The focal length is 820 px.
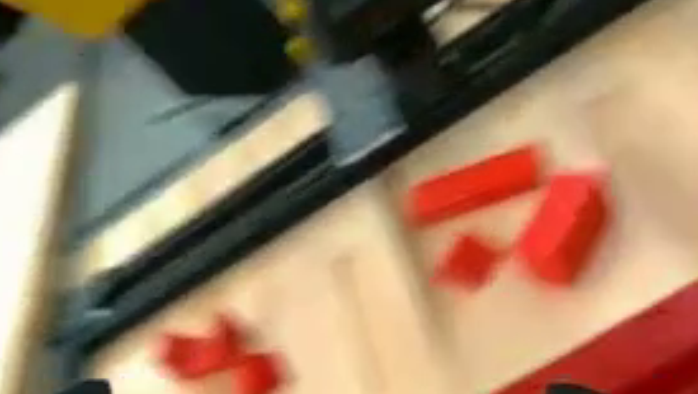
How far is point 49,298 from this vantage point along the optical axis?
781mm

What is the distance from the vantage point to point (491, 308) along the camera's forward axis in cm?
49.2

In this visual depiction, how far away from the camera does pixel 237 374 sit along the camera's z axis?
1.857 feet

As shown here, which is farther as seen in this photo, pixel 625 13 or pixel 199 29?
pixel 199 29

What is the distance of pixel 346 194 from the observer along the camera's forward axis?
65.3 cm

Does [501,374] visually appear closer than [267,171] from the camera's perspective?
Yes

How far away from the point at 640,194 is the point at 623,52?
13.8cm

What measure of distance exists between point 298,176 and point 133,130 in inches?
108.33

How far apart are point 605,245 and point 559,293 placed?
3.8 centimetres

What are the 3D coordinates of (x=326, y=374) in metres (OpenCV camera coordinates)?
(-0.016, 0.115, 0.527)

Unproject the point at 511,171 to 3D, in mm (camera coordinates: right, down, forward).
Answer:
(103, -15, 551)

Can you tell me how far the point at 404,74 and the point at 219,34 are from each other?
2039mm

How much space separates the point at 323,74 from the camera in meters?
0.77

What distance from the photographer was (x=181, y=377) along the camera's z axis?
597mm

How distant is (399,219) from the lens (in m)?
0.60

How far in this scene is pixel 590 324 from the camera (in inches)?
17.54

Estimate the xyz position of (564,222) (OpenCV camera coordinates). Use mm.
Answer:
(119, 15, 479)

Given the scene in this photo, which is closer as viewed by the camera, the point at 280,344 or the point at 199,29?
the point at 280,344

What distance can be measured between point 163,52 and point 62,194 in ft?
6.62

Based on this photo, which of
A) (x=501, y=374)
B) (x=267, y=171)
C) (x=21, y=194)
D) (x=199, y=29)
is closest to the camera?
(x=501, y=374)

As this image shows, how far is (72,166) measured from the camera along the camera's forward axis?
982mm

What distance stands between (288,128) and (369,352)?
30.9 cm

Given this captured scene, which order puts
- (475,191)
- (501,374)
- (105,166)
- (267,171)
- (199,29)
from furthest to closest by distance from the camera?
(105,166) > (199,29) > (267,171) > (475,191) > (501,374)
